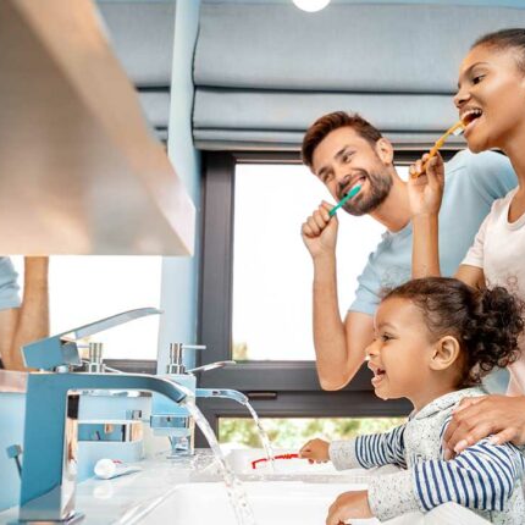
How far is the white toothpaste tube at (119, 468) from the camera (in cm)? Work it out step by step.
Edges: (93, 468), (140, 468)
Physical size ≈ 8.0 cm
Size in pixels = 140 − 93 = 47 px
Focal length ≈ 680 px
Distance = focal length × physical size / size in pixels = 680 × 8.0 / 47 = 115.7 cm
